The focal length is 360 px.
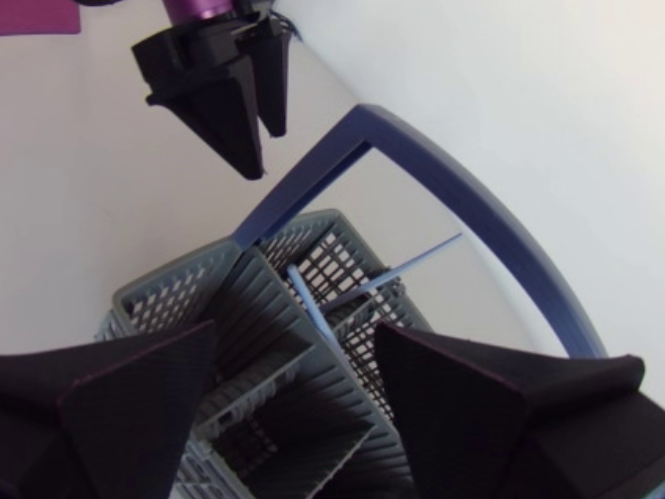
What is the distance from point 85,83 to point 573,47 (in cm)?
72.8

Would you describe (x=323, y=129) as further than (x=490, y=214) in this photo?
Yes

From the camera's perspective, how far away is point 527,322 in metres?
0.59

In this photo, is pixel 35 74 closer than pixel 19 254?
No

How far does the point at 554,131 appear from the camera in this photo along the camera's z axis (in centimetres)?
49.9

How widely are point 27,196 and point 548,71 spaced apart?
725 millimetres

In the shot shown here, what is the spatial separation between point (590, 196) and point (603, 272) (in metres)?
0.13

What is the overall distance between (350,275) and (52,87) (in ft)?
1.24

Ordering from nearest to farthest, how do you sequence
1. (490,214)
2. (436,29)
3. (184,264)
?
1. (490,214)
2. (184,264)
3. (436,29)

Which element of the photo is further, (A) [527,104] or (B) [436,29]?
(B) [436,29]

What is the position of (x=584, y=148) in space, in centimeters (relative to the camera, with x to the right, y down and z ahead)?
(42.5, -16.2, 47.0)

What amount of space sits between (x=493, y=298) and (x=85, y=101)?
65.3cm

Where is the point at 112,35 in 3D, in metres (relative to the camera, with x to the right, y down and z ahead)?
(-0.322, -0.321, 0.386)

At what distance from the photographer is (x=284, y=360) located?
0.555 ft

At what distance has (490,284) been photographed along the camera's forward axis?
1.932ft

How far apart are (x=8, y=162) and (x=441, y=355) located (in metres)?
0.34

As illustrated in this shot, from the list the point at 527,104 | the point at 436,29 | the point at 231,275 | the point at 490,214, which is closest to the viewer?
the point at 490,214

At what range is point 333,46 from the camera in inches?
29.49

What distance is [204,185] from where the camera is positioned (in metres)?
0.33

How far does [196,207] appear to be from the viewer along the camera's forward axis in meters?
0.31

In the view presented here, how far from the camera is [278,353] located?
0.17 meters

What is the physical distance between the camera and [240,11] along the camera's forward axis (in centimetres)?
15.8

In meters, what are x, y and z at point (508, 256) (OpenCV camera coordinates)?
(0.053, 0.002, 0.097)
